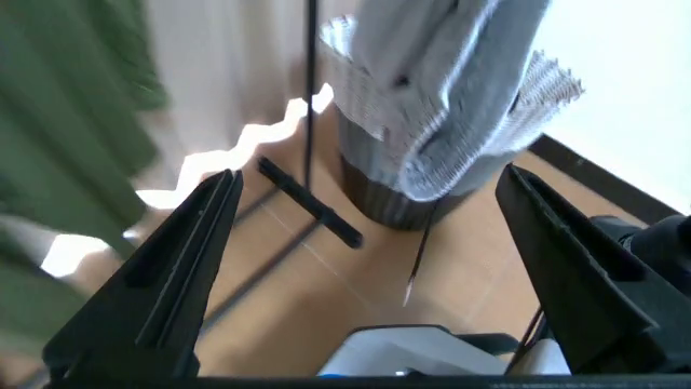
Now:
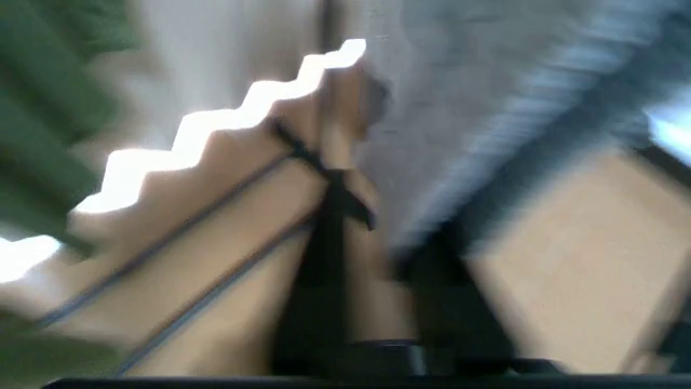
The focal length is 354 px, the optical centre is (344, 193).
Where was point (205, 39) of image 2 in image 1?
[207, 92]
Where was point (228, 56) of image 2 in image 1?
[224, 105]
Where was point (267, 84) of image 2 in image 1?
[254, 127]
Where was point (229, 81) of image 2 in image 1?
[224, 125]
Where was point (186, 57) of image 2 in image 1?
[190, 108]
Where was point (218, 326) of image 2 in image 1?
[223, 339]
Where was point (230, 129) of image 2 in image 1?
[223, 166]
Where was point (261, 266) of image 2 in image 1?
[259, 284]
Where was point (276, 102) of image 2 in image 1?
[260, 144]
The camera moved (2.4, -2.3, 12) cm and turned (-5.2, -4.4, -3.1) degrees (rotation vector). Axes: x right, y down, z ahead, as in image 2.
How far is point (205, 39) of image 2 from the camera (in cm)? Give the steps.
Same point in image 1: (207, 92)
Lens distortion: small
Without the rotation = (207, 92) rotated by (5.2, 4.4, 3.1) degrees = (240, 53)
Shift in x = 240 - 205 = 35 px
Pixels from centre = 240 - 344 = -104 px
Depth = (focal length × move right - pixels from centre × move ahead) / shift = (354 × 2.4 - (-104) × 12) / 35 = (849.6 - (-1248)) / 35 = 2097.6 / 35 = 59.9 cm
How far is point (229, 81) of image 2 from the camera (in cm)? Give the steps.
Same point in image 1: (224, 125)
Lens distortion: small
Without the rotation = (224, 125) rotated by (5.2, 4.4, 3.1) degrees = (256, 87)
Shift in x = 256 - 229 = 27 px
Pixels from centre = 256 - 344 = -88 px
Depth = (focal length × move right - pixels from centre × move ahead) / shift = (354 × 2.4 - (-88) × 12) / 27 = (849.6 - (-1056)) / 27 = 1905.6 / 27 = 70.6 cm
